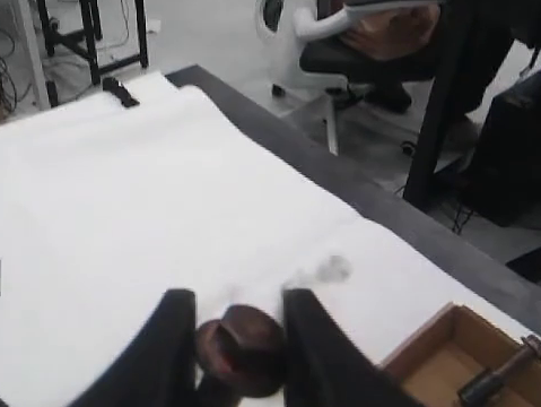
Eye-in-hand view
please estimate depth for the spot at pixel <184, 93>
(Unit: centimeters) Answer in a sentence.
The distance from the camera to the spot at pixel <184, 93> is 79cm.
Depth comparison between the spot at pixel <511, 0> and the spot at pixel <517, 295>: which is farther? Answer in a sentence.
Seen from the camera, of the spot at pixel <511, 0> and the spot at pixel <517, 295> the further one is the spot at pixel <511, 0>.
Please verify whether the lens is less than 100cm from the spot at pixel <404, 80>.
No.
